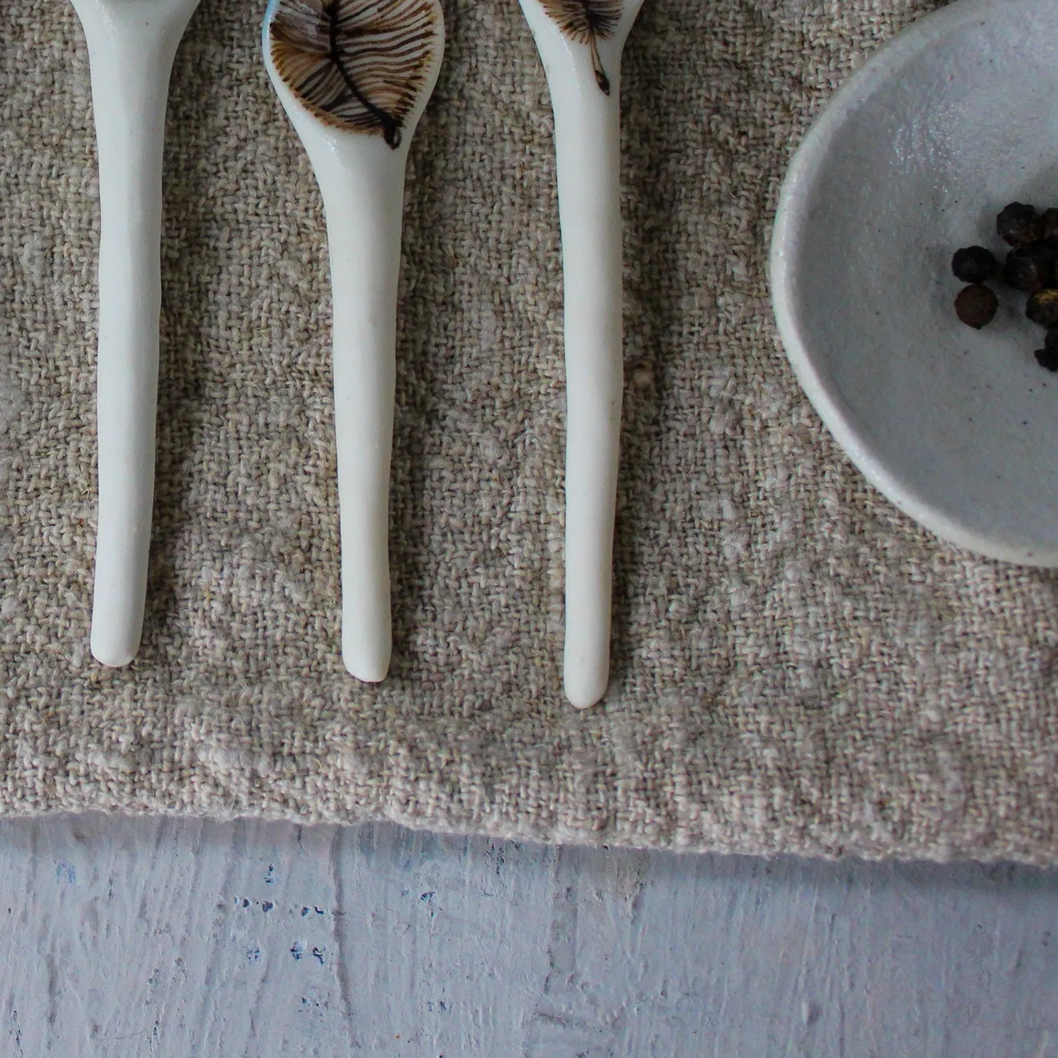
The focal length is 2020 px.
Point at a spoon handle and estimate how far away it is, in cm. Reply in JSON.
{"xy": [588, 373], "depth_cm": 23.5}
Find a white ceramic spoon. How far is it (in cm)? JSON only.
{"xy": [579, 44], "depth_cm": 23.8}
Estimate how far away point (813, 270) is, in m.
0.23
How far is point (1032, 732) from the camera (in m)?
0.24
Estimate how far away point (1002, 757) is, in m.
0.24
